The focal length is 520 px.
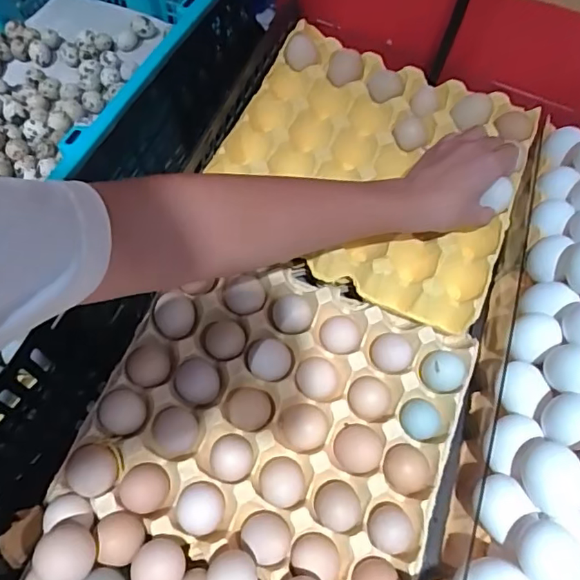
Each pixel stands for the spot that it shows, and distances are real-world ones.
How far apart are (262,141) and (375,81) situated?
147mm

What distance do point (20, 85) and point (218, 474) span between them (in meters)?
0.532

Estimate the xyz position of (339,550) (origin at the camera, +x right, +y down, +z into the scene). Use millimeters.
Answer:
(39, 207, 415)

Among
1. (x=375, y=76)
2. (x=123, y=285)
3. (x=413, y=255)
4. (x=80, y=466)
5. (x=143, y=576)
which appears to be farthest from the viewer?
(x=375, y=76)

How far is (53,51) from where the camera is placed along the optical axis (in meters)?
0.692

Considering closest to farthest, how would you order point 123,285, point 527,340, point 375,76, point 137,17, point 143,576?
point 123,285 < point 143,576 < point 527,340 < point 375,76 < point 137,17

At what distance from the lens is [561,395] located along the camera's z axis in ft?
1.365

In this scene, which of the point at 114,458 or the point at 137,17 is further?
the point at 137,17

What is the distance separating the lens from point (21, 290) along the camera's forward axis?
0.243 metres

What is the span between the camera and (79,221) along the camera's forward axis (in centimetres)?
26.3

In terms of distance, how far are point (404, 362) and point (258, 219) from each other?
0.667 feet

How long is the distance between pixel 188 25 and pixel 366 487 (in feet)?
1.575

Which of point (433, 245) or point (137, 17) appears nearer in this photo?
point (433, 245)

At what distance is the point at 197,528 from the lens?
0.413 m

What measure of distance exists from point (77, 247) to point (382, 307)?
306mm

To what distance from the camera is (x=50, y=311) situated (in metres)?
0.271

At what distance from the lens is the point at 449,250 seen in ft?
1.594

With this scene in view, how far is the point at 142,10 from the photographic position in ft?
2.482

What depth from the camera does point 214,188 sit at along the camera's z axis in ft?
1.091

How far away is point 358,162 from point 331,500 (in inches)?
13.03

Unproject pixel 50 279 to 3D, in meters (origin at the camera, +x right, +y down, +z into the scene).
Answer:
(-0.115, -0.005, 0.251)

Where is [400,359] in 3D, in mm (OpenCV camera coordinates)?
(100, 63, 472)

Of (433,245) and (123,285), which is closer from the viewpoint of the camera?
(123,285)
